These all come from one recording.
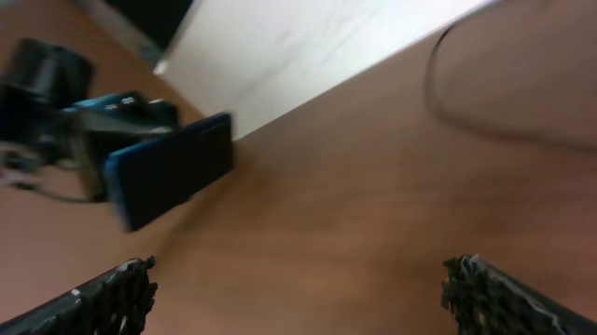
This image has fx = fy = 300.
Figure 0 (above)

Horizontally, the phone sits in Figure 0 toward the left.
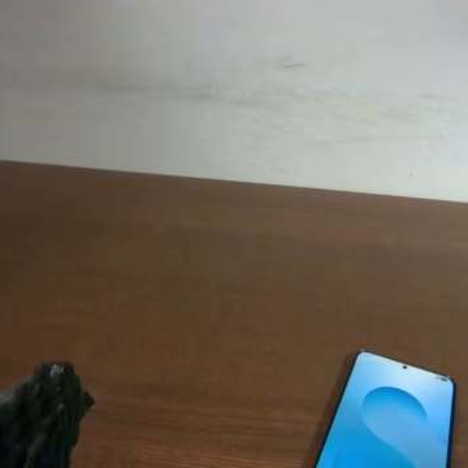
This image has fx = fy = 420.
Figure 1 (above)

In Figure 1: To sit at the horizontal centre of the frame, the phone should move left.
